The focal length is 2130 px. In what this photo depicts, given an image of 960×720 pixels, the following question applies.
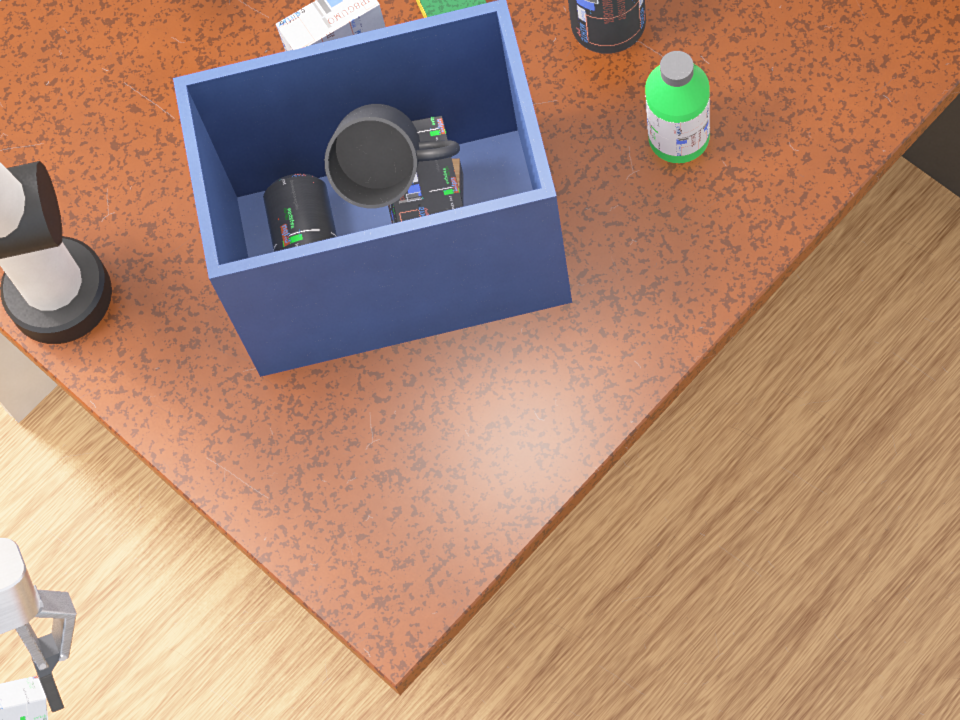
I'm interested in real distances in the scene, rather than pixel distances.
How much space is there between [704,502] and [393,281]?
0.960 meters

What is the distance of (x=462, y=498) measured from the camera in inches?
75.66

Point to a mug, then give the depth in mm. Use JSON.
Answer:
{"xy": [378, 155], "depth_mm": 1912}

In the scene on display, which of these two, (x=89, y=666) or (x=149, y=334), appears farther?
(x=89, y=666)

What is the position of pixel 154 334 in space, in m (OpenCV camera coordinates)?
(-0.309, -0.024, 2.016)

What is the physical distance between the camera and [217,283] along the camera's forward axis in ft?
5.897

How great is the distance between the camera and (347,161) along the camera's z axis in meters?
1.913

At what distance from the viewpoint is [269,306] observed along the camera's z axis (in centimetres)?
185.8

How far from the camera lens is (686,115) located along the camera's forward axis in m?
1.946

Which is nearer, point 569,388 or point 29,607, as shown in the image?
point 29,607

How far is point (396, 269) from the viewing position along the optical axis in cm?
184.5

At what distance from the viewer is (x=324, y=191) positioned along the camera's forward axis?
2.006 m

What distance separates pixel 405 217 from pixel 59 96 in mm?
437

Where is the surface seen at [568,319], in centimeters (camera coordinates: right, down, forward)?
(8.2, -3.8, 197.9)

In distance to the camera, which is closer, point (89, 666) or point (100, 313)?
point (100, 313)

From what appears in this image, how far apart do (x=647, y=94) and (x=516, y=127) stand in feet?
0.508

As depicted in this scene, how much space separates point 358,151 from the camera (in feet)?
6.270

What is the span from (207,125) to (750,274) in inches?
20.43
